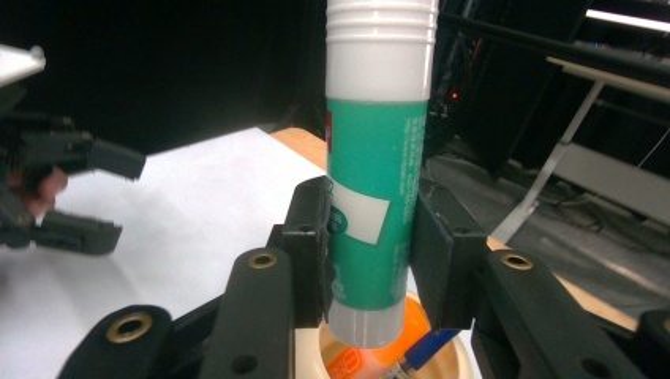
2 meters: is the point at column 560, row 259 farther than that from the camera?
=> no
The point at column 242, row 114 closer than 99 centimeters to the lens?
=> no
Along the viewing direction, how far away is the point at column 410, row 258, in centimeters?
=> 9.7 centimeters
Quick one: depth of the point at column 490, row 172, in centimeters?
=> 168.7 centimeters
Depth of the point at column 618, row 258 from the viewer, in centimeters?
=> 150.1 centimeters
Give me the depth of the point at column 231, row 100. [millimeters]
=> 1224 millimeters
